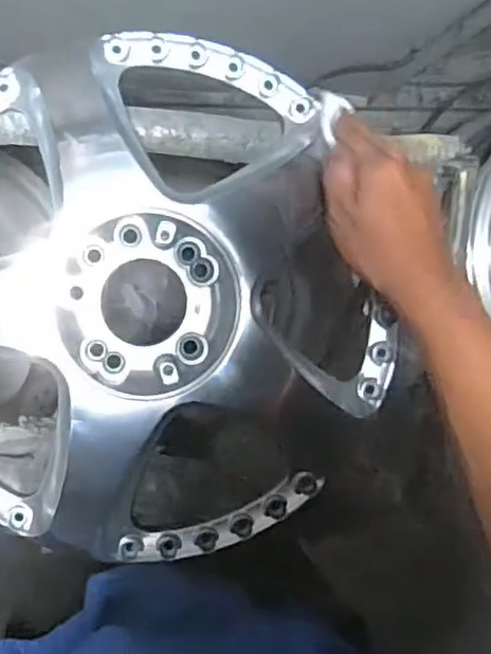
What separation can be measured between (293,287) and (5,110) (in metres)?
0.569

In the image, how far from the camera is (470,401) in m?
0.428

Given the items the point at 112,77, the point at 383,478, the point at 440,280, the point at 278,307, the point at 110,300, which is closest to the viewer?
the point at 440,280

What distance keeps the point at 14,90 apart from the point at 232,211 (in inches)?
20.43

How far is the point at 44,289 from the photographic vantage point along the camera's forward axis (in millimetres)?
545

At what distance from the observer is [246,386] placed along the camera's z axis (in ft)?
1.825

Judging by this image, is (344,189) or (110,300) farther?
(110,300)

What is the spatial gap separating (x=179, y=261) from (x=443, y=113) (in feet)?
2.775

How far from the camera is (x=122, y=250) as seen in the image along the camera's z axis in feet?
1.735

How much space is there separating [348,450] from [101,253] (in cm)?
30.2

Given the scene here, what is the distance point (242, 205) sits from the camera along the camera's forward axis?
986 millimetres

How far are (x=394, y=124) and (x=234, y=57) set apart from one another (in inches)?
33.46

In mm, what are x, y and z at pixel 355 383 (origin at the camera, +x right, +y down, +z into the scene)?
(90, 47, 578)

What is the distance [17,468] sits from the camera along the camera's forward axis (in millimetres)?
548

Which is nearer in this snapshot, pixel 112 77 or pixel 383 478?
pixel 112 77

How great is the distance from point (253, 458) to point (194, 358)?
0.103 metres

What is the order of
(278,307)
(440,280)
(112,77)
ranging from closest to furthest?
1. (440,280)
2. (112,77)
3. (278,307)

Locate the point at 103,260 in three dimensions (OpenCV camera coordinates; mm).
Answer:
(-119, -56, 526)

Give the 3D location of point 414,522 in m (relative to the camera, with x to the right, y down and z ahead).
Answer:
(0.146, 0.173, 0.620)

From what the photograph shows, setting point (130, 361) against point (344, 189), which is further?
point (130, 361)

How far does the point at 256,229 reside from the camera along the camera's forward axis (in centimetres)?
99.0

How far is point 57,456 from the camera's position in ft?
1.637

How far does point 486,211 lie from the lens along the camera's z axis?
908mm
